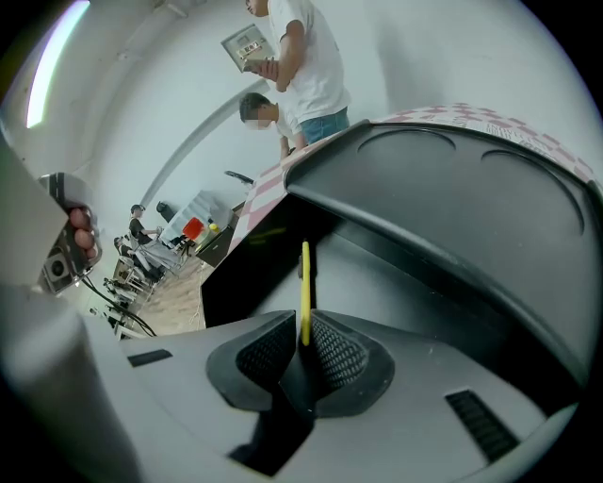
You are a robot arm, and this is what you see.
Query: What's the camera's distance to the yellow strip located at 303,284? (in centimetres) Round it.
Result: The yellow strip located at 303,284 sits about 13 centimetres away.
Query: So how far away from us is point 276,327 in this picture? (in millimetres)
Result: Somewhere near 80 millimetres.
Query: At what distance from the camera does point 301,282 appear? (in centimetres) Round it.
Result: Looks like 14 centimetres.
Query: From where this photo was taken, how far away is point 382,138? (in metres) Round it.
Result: I'd say 0.11 metres.
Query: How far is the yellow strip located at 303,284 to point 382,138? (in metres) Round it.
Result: About 0.16 metres apart.
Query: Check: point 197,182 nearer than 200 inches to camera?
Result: yes
